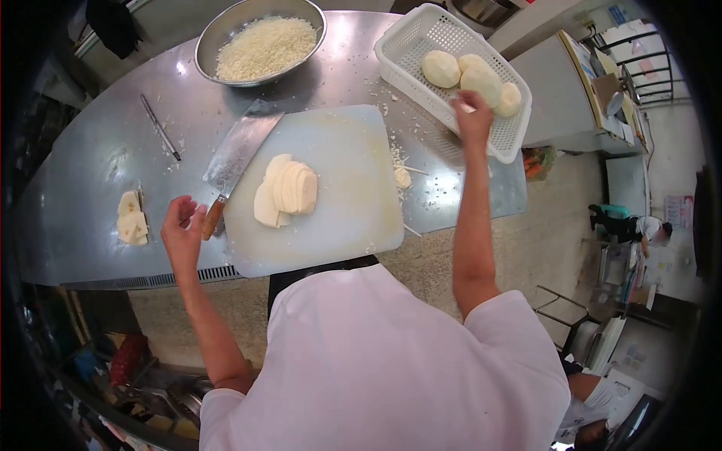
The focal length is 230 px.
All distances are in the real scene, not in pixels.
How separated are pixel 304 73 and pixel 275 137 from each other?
201mm

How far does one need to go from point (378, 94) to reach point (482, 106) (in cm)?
28.8

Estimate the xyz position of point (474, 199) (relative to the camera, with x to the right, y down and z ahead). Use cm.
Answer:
(19.3, -4.3, 35.9)

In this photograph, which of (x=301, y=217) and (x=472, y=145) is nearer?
(x=472, y=145)

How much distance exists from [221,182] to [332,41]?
0.471 m

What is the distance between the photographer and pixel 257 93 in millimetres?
462

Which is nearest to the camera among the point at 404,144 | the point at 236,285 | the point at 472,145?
the point at 472,145

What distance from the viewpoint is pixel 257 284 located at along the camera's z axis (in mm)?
1409

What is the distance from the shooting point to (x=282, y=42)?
369 mm

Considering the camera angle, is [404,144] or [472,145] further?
[404,144]

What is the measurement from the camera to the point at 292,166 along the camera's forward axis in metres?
0.433

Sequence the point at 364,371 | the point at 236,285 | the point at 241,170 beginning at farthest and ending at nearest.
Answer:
1. the point at 236,285
2. the point at 241,170
3. the point at 364,371

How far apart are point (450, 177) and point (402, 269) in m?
1.103

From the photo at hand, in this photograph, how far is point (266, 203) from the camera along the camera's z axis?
0.437 m

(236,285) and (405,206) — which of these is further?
(236,285)

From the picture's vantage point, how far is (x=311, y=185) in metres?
0.452

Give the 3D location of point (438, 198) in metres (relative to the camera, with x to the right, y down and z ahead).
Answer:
(0.197, -0.068, 0.565)

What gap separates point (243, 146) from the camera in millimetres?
432

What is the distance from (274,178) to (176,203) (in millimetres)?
201

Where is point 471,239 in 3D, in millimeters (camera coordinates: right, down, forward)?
(187, 25, 358)

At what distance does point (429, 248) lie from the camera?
1591 mm

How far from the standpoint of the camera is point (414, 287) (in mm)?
1620

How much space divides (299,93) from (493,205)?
61.4 cm
